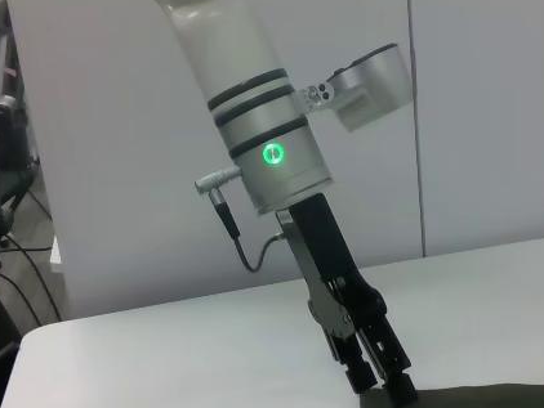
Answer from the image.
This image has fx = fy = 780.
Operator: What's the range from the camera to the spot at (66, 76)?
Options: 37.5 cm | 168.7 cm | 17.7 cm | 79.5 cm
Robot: 79.5 cm
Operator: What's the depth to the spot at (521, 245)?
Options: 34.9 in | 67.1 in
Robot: 34.9 in
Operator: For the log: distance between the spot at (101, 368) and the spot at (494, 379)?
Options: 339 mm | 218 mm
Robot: 339 mm
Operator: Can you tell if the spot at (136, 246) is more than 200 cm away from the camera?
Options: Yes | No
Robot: No
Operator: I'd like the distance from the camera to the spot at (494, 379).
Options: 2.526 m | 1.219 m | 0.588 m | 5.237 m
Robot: 0.588 m
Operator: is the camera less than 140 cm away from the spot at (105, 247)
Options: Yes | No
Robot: Yes
